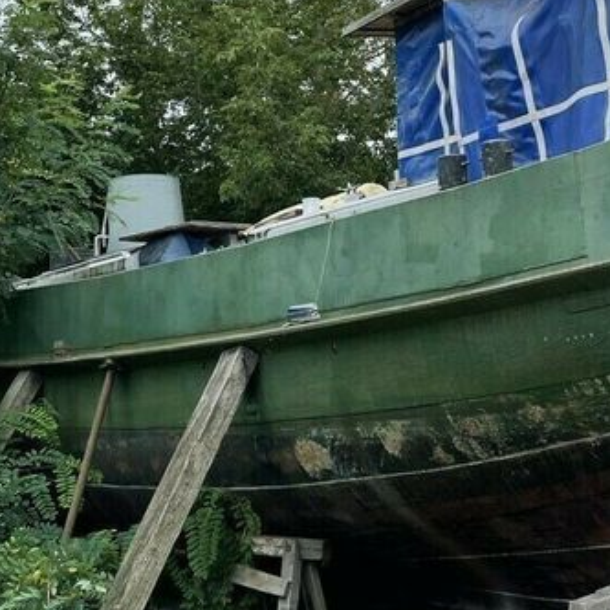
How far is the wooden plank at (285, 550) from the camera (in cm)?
598.8
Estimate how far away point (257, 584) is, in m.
6.047
